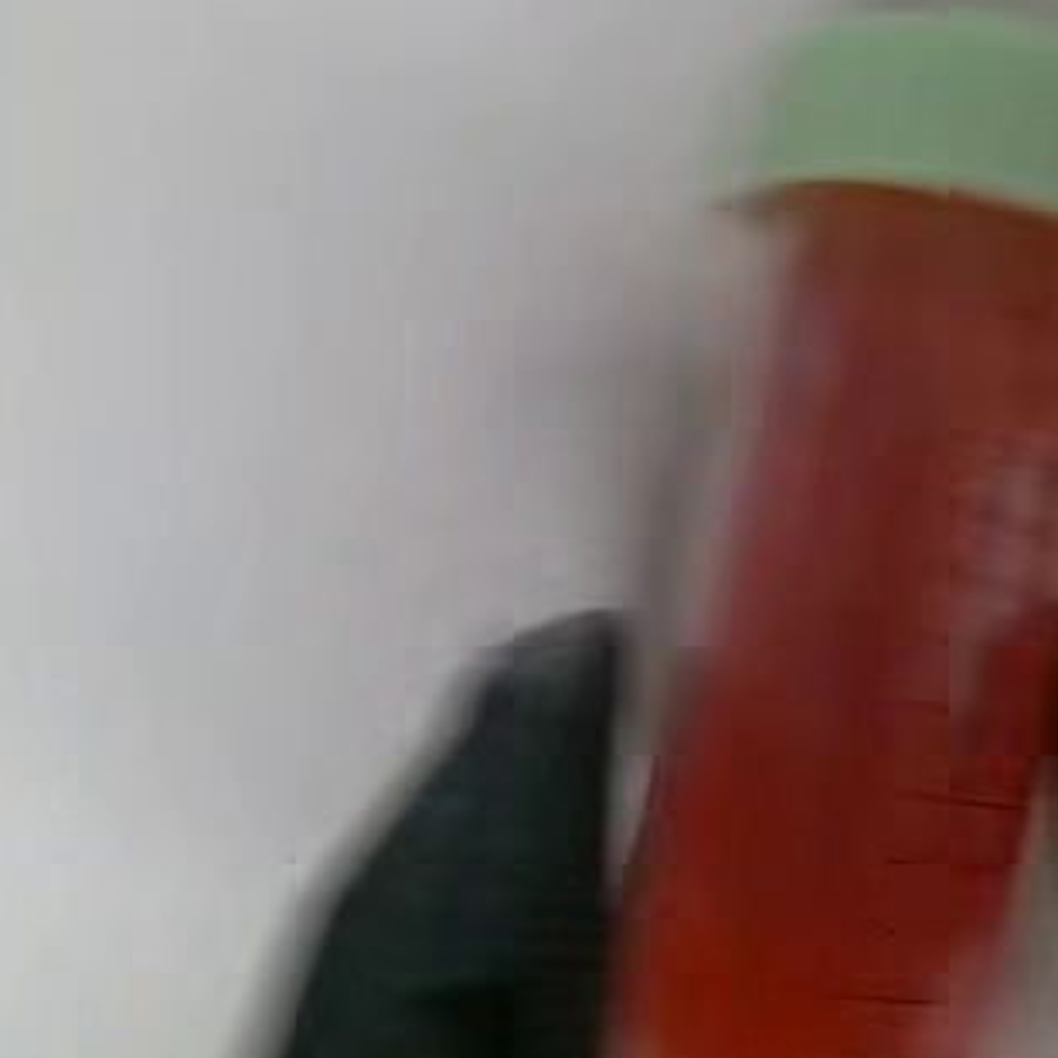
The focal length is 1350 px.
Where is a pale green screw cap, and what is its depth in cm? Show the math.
Pixel: (991, 107)
Edge pixels: (975, 196), (1010, 19)
Span in the image = sqrt((1010 - 975)**2 + (196 - 19)**2) = 180 px
True span ~ 1.1 cm
Distance = focal length * true span / span in the image = 1350 * 1.1 / 180 = 8.3 cm
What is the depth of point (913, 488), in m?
0.084
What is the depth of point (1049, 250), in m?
0.084
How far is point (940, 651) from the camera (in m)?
0.085
